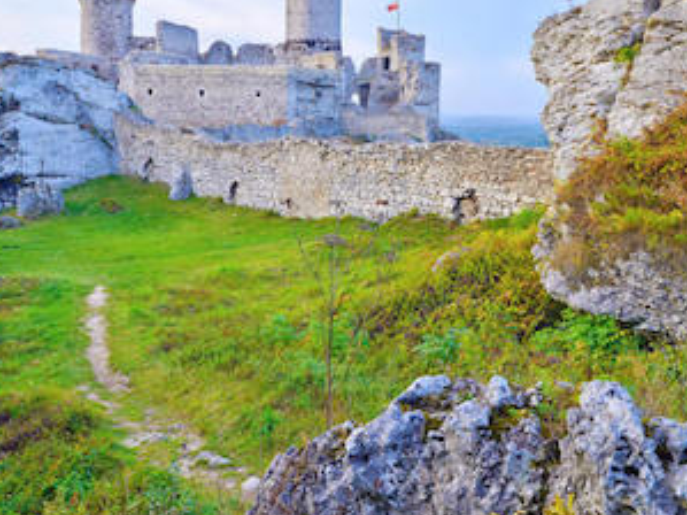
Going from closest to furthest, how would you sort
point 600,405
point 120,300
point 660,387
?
point 600,405 → point 660,387 → point 120,300

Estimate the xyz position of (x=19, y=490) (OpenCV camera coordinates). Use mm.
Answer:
(-3135, 2244, 5990)

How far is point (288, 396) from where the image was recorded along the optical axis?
23.7ft

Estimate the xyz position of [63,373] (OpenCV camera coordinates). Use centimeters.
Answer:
(-413, 168, 895)

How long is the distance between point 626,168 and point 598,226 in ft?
3.08

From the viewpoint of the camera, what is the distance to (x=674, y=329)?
573 cm

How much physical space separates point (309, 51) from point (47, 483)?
116 feet

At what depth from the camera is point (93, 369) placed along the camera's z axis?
363 inches

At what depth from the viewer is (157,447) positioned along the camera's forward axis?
22.1 ft

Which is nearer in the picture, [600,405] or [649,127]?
[600,405]

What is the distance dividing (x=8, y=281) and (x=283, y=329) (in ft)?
28.7

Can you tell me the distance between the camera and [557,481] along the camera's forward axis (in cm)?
254

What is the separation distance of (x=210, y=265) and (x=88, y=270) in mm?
3270

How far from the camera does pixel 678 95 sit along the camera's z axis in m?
6.97

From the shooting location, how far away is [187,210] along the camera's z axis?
22.6 meters

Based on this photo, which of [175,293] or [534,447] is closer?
[534,447]

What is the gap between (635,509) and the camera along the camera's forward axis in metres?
2.06

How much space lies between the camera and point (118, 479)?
5.95 metres

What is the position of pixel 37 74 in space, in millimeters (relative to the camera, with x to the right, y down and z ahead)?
(-14029, -8572, 26815)

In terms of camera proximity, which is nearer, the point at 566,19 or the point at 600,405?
the point at 600,405

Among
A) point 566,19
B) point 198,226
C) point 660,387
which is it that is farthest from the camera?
point 198,226

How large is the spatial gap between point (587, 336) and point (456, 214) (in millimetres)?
8011

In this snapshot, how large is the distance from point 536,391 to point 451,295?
520 centimetres
